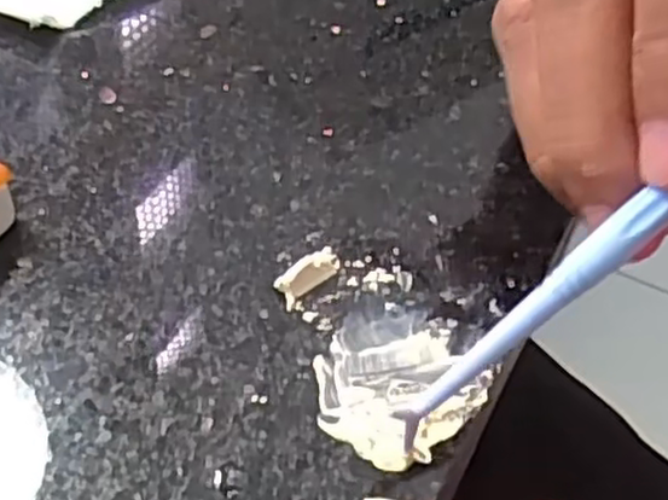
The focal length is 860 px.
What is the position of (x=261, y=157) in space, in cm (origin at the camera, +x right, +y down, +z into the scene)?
(-1.6, -2.0, 18.9)

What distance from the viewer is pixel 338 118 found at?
0.199m

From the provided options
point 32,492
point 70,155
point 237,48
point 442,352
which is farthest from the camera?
point 237,48

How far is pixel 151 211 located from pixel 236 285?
0.026 meters

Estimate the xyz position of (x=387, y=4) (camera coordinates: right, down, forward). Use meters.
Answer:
(0.014, -0.065, 0.231)

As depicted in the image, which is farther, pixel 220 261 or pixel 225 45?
pixel 225 45

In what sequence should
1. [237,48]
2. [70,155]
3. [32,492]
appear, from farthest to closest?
[237,48] → [70,155] → [32,492]

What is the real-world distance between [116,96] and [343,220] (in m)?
0.064

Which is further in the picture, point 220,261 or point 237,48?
point 237,48

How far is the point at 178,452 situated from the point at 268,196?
6.2cm

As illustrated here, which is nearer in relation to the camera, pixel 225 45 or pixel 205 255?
pixel 205 255

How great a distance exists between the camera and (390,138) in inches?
7.74

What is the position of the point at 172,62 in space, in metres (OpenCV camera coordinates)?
(-0.040, -0.046, 0.208)

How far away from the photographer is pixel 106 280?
0.163 metres

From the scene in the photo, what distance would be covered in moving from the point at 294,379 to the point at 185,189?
0.052 m

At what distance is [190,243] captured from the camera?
0.561 ft

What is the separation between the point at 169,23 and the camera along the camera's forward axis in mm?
216

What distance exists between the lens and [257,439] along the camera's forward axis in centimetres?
14.4

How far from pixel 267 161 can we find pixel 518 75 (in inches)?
2.24

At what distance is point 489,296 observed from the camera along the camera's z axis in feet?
0.554

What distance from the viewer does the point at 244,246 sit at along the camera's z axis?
0.172 meters

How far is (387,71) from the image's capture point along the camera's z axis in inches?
8.39

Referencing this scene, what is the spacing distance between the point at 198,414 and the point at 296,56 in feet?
0.339
